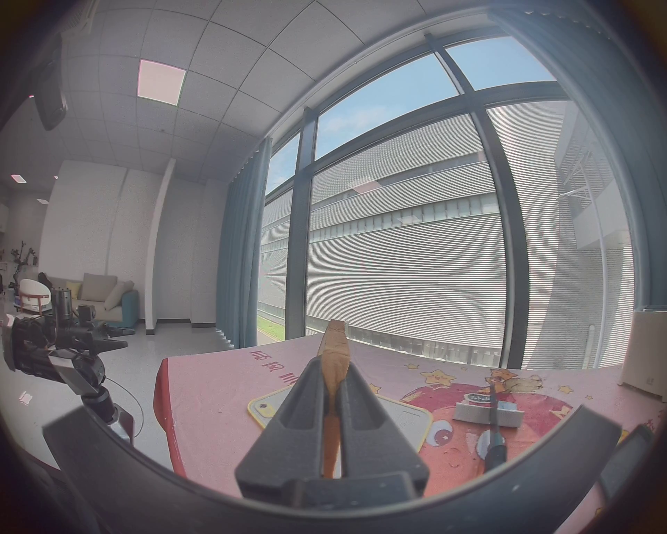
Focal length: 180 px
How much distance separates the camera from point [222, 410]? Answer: 0.21 m.
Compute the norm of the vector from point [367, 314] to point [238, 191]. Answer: 2.46 m.
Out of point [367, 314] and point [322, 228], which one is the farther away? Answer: Point [322, 228].
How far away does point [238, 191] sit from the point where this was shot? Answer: 2.35 m.
